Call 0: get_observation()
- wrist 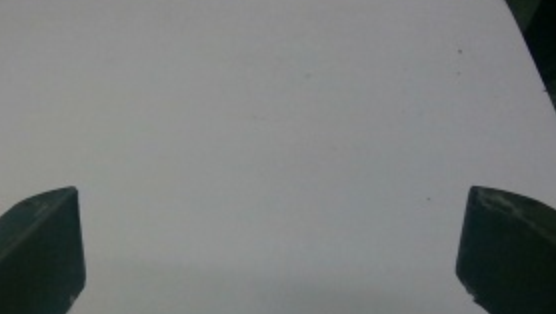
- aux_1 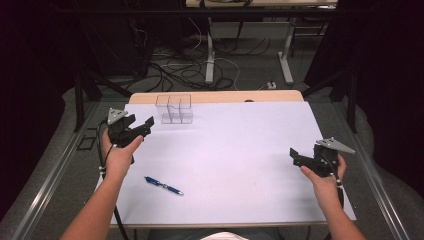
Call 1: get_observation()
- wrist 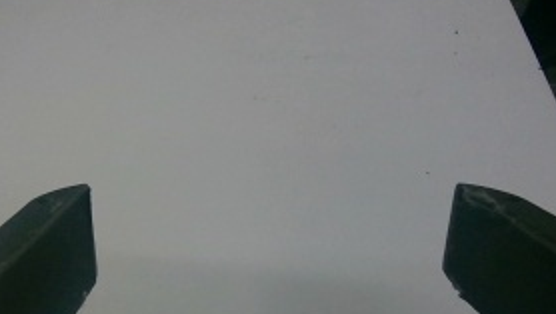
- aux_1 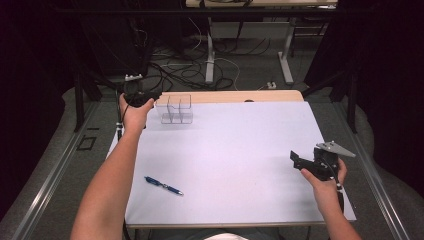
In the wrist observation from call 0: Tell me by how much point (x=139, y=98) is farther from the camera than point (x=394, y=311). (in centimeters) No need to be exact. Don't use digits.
ten centimetres
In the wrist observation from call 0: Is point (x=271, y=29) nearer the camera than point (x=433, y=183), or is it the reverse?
point (x=433, y=183)
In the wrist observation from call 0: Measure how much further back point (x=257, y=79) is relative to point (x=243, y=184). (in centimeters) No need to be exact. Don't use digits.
six centimetres
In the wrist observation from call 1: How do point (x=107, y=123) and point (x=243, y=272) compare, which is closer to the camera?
point (x=243, y=272)
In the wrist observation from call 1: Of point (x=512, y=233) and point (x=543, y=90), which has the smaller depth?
point (x=512, y=233)
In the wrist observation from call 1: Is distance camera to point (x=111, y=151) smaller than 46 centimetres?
yep
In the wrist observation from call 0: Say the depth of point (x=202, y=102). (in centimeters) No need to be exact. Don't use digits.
twenty-seven centimetres
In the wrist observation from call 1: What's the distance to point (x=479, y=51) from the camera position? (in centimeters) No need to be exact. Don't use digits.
twenty-nine centimetres
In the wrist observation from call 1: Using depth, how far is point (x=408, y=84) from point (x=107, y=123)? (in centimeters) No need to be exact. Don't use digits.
eighteen centimetres
